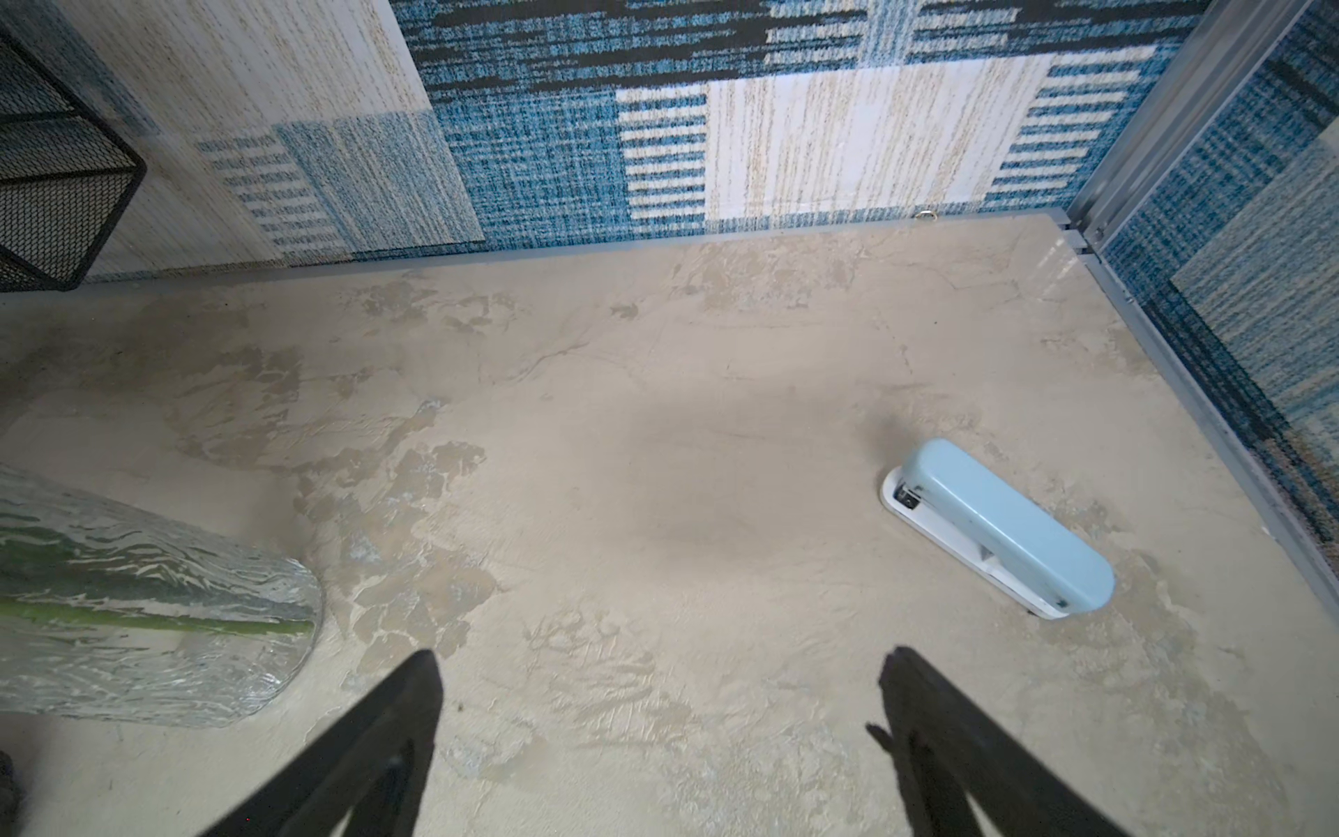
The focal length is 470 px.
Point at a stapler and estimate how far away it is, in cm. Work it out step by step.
Pixel: (1006, 528)
Endpoints: (974, 570), (1027, 498)
Size in the image = sqrt((1027 - 974)**2 + (570 - 498)**2) = 89 px
True size ~ 4.7 cm
Distance = focal length * true size / size in the image = 470 * 4.7 / 89 = 24.8 cm
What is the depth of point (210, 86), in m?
0.343
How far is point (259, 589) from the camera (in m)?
0.241
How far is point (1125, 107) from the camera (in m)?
0.373
